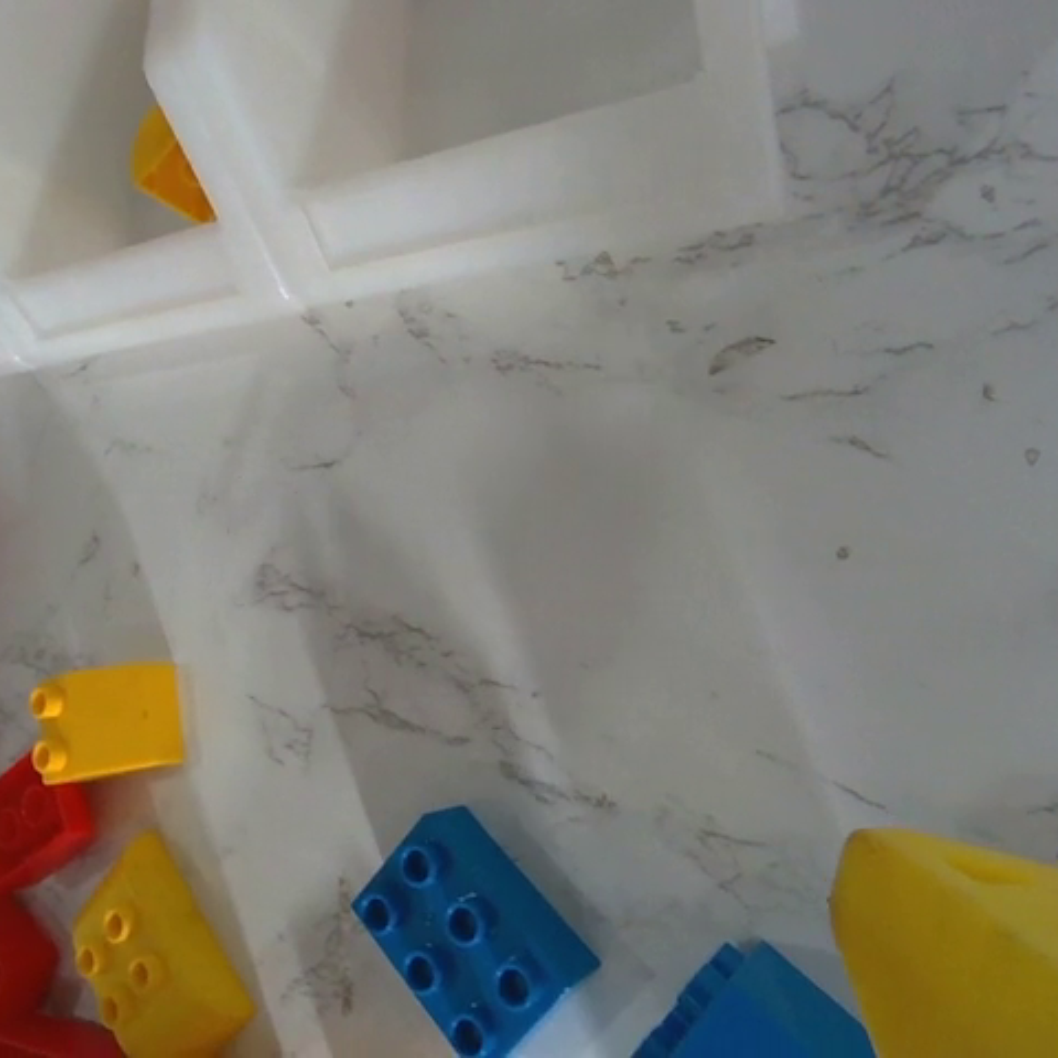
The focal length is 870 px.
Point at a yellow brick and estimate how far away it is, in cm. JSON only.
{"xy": [170, 992], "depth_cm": 23.5}
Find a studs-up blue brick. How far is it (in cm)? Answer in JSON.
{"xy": [488, 957], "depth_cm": 18.6}
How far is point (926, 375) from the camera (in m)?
0.174
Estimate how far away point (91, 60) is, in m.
0.310
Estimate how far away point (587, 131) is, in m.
0.174
